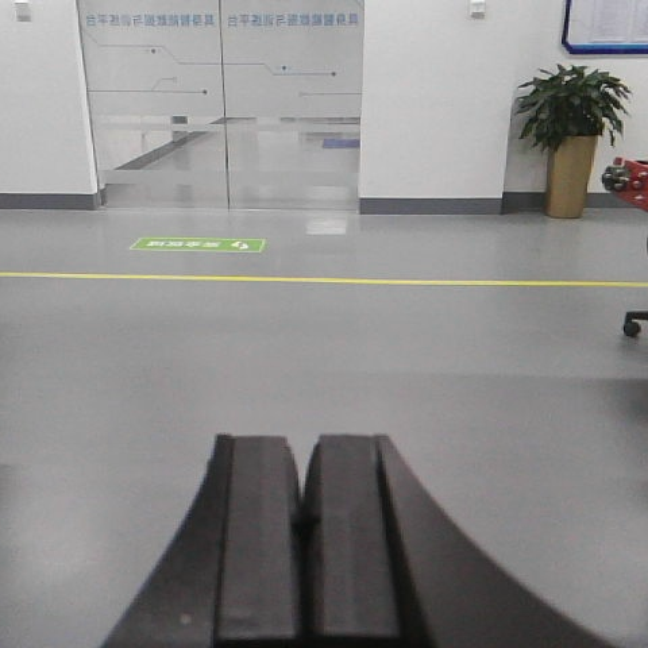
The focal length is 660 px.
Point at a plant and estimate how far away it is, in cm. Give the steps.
Position in the image: (574, 101)
Edge pixels: (519, 105), (625, 111)
Size in pixels = √((625 − 519)² + (111 − 105)²) = 106 px
Actual size ≈ 66.6 cm
Distance = focal length × actual size ÷ size in pixels = 660 × 66.6 ÷ 106 = 414.7 cm
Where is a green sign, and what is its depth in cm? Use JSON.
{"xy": [181, 243], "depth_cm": 381.7}
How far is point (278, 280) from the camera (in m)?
3.19
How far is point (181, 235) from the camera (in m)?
3.98
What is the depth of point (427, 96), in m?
4.26
